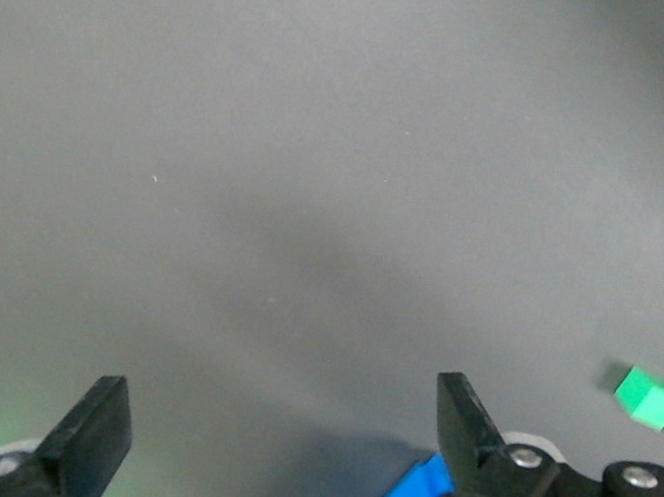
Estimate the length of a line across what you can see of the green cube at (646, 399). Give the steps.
True size ≈ 4.7 cm
Endpoints: (633, 418), (660, 381)
Apparent size = sqrt((660 - 633)^2 + (418 - 381)^2) = 46 px
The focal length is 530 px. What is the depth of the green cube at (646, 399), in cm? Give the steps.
Distance from the camera = focal length * true size / apparent size = 530 * 4.7 / 46 = 54.2 cm
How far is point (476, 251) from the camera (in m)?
0.499
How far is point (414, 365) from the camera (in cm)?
53.5
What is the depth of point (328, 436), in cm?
56.1
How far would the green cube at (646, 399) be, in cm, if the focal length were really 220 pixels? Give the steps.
Distance from the camera = focal length * true size / apparent size = 220 * 4.7 / 46 = 22.5 cm
